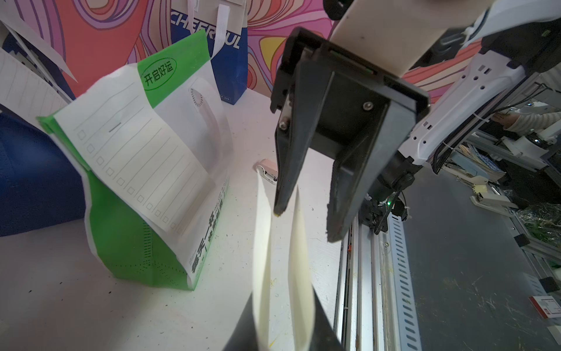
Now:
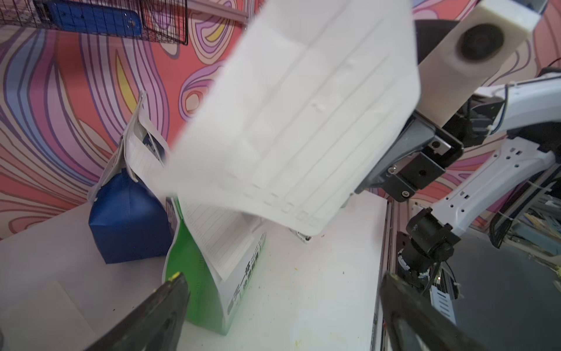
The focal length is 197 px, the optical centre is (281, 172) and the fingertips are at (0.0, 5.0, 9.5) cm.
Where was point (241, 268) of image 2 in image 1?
[204, 220]
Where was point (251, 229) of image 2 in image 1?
[211, 176]
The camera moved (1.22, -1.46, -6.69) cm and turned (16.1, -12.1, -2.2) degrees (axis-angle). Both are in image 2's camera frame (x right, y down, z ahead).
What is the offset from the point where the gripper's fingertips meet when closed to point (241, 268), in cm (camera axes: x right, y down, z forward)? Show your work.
In image 1: (204, 220)
Lens distortion: small, but non-square pixels can throw off triangulation
Depth by eye ≈ 30.8 cm
Right of the camera ≈ -6.3 cm
Down from the camera ≈ 14.0 cm
From the fingertips = (right, down, depth) - fingertips = (-6.3, 14.0, 30.8) - (0.0, 5.0, 9.5) = (-6.3, 9.0, 21.3) cm
Would closing now pinch that exact spot? no
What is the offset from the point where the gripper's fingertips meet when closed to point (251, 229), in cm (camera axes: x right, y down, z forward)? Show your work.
In image 1: (211, 176)
Lens distortion: small
With the camera's turn undone = (211, 176) rotated by (-16.1, 12.1, 2.2) degrees = (252, 230)
Shift in x = 252 - 251 = 1 px, too small to triangulate
Depth by eye ≈ 31.1 cm
Right of the camera ≈ -4.8 cm
Down from the camera ≈ 8.5 cm
From the fingertips = (right, down, depth) - fingertips = (-4.8, 8.5, 31.1) - (0.0, 5.0, 9.5) = (-4.8, 3.5, 21.6) cm
Would closing now pinch that exact spot? no
